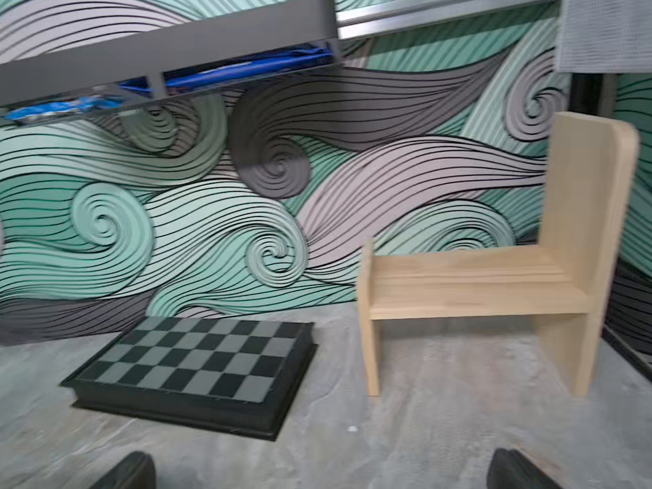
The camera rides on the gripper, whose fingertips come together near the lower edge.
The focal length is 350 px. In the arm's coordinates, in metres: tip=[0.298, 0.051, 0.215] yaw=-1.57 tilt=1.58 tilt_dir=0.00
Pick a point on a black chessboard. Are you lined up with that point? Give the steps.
Black chessboard: at (200, 373)
Going straight down, the gripper lands: below the image
Offset right in the image ~ -0.180 m
Offset up in the image ~ 0.269 m
Image right, in the arm's axes = (cos(yaw), sin(yaw)) = (cos(-1.57), sin(-1.57)) = (0.001, -1.000)
Image up, in the arm's axes = (-sin(yaw), cos(yaw)) = (1.000, 0.001)
Move = offset right * image right + offset up * image up = -0.180 * (0.001, -1.000) + 0.269 * (1.000, 0.001) = (0.269, 0.180) m
New position = tip + move = (0.298, 0.051) + (0.269, 0.180) = (0.567, 0.231) m
Distance to move = sqrt(0.269**2 + 0.180**2) = 0.324 m
Lined up (within 0.02 m)? 0.324 >= 0.02, so no
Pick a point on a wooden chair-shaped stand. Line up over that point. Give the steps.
Wooden chair-shaped stand: at (546, 281)
Going straight down, the gripper lands: below the image
Offset right in the image ~ 0.218 m
Offset up in the image ~ 0.257 m
Image right, in the arm's axes = (cos(yaw), sin(yaw)) = (cos(-1.57), sin(-1.57)) = (0.001, -1.000)
Image up, in the arm's axes = (-sin(yaw), cos(yaw)) = (1.000, 0.001)
Move = offset right * image right + offset up * image up = 0.218 * (0.001, -1.000) + 0.257 * (1.000, 0.001) = (0.257, -0.218) m
New position = tip + move = (0.298, 0.051) + (0.257, -0.218) = (0.555, -0.167) m
Distance to move = sqrt(0.257**2 + (-0.218)**2) = 0.337 m
Lined up already (within 0.02 m)? 0.337 >= 0.02, so no
